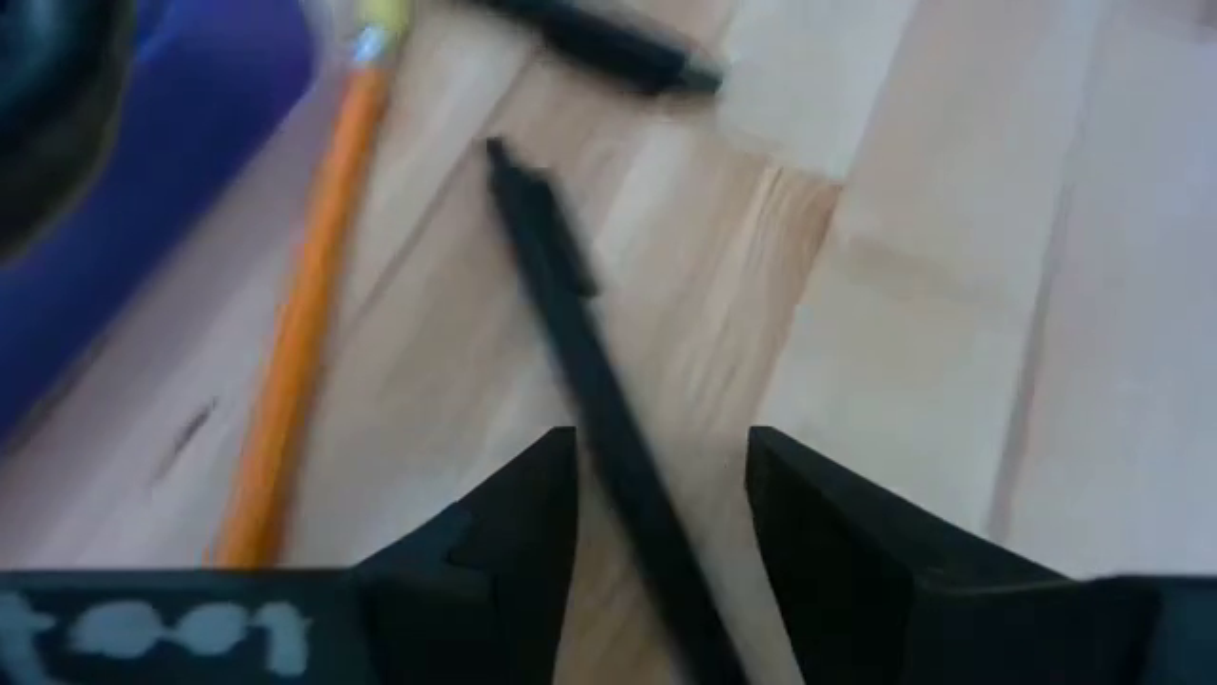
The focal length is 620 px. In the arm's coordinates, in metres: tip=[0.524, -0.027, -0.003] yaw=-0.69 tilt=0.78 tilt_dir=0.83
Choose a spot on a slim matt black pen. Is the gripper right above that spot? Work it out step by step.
Slim matt black pen: pixel (592, 381)
Where the gripper would land: (669, 456)
Offset right in the image ≈ -0.015 m
Offset up in the image ≈ 0.011 m
Image right, in the arm's axes = (cos(yaw), sin(yaw)) = (cos(-0.69), sin(-0.69)) = (0.771, -0.637)
Image up, in the arm's axes = (-sin(yaw), cos(yaw)) = (0.637, 0.771)
Move = offset right × image right + offset up × image up = -0.015 × (0.771, -0.637) + 0.011 × (0.637, 0.771) = (-0.005, 0.018) m
Goal = tip + move = (0.524, -0.027) + (-0.005, 0.018) = (0.519, -0.009) m
Length of the move = √((-0.005)² + 0.018²) = 0.019 m
Lined up (within 0.02 m)? 0.019 < 0.02, so yes
